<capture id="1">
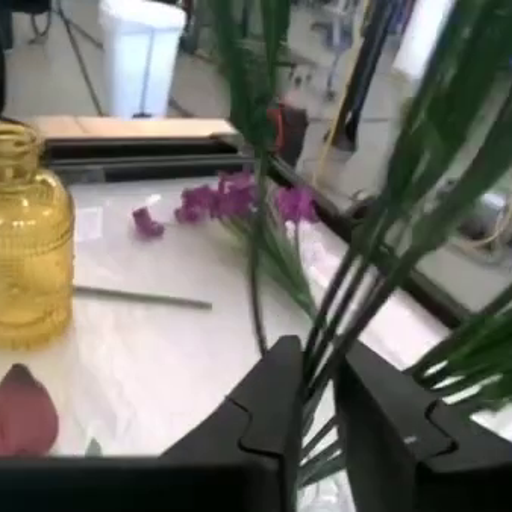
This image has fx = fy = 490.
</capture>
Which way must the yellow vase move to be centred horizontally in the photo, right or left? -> right
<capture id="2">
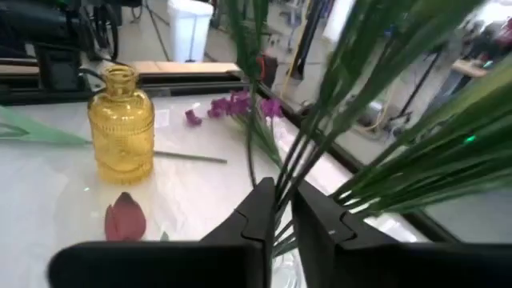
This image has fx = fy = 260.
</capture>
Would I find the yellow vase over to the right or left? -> left
